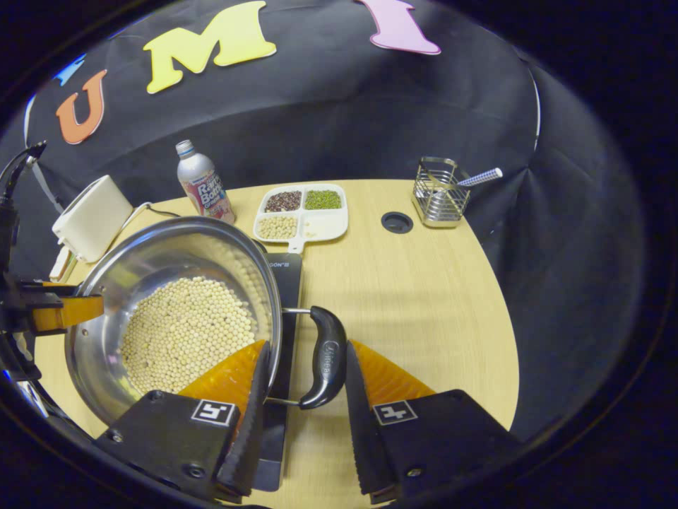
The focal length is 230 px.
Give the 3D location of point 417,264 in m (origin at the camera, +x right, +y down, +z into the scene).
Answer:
(0.112, 0.016, 0.313)

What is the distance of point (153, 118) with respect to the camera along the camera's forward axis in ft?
1.09

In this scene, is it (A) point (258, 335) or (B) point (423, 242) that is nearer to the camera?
(A) point (258, 335)

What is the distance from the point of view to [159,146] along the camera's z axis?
410mm

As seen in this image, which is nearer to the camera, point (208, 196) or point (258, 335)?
point (258, 335)

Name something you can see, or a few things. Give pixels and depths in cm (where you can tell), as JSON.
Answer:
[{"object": "divided tray", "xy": [303, 211], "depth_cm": 37.9}, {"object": "wire holder", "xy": [441, 191]}]

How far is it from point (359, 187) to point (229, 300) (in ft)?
1.14

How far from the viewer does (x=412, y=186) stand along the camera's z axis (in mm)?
445

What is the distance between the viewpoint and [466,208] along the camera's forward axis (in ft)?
2.13

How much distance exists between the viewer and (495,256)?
2.462 ft

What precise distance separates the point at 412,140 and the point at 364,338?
1.692 feet

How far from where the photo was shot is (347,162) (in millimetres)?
545

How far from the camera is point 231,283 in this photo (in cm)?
21.7

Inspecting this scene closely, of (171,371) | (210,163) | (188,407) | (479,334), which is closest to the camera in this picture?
(188,407)

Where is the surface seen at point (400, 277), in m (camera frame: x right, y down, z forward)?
(0.084, 0.034, 0.299)

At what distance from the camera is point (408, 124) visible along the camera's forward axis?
44.8 cm

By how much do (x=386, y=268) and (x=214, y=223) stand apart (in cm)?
22.4

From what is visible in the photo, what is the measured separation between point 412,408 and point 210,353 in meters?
0.19
